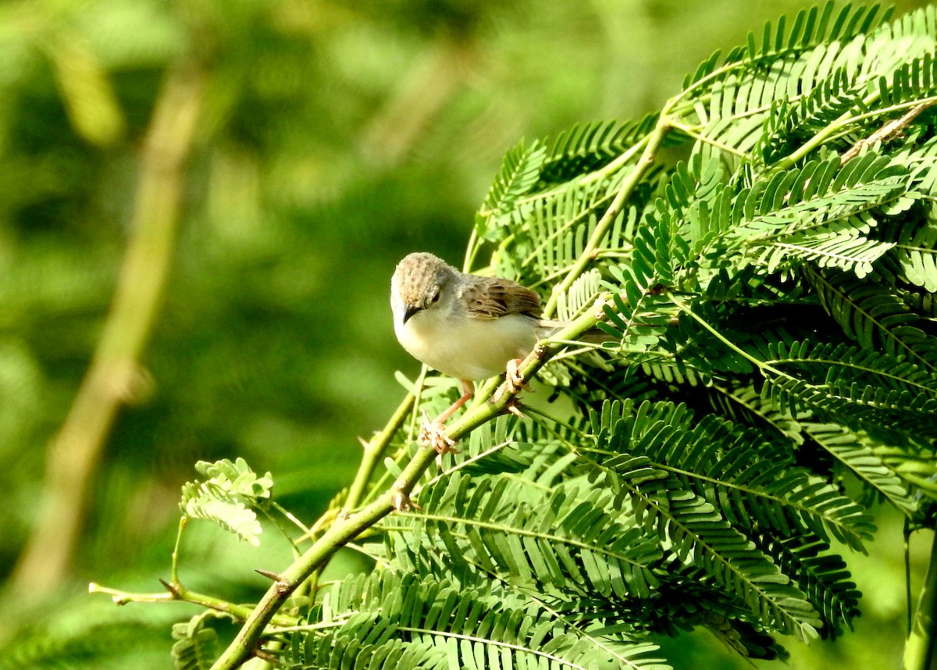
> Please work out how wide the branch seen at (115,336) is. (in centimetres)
About 2.8 centimeters, judging by the image.
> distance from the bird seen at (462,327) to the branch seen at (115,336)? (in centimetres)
I get 42.0 centimeters.
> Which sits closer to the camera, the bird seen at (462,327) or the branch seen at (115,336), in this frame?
It's the bird.
